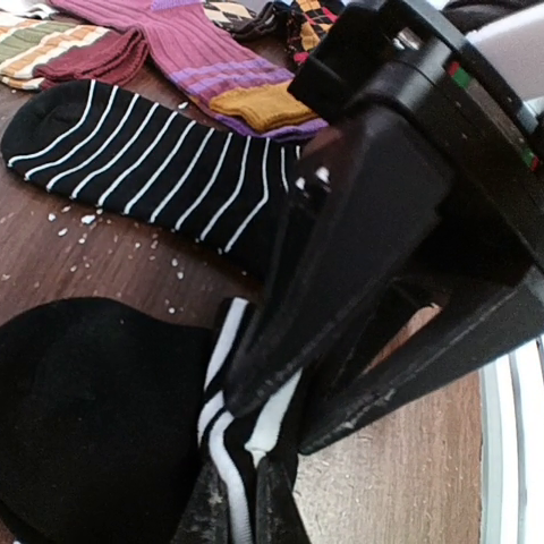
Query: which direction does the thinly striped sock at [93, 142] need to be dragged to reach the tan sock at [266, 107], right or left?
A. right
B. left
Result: A
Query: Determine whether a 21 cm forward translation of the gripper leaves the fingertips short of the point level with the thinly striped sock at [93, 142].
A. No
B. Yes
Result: A
